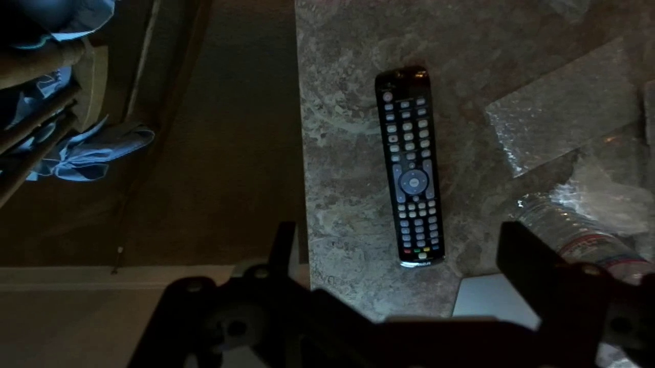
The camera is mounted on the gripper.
Input: Estimate how far from the lens the spot at pixel (x=363, y=37) is.
A) 337 millimetres
B) 709 millimetres
Output: A)
Input: how far the spot at pixel (x=43, y=192) from the spot at pixel (x=363, y=37)
A) 578 millimetres
B) 1975 millimetres
C) 3651 millimetres
D) 1068 millimetres
Output: D)
Input: What's the distance to the mottled counter at (x=343, y=204) from the camera position?
A) 244 millimetres
B) 147 millimetres
C) 404 millimetres
D) 669 millimetres
Output: C)
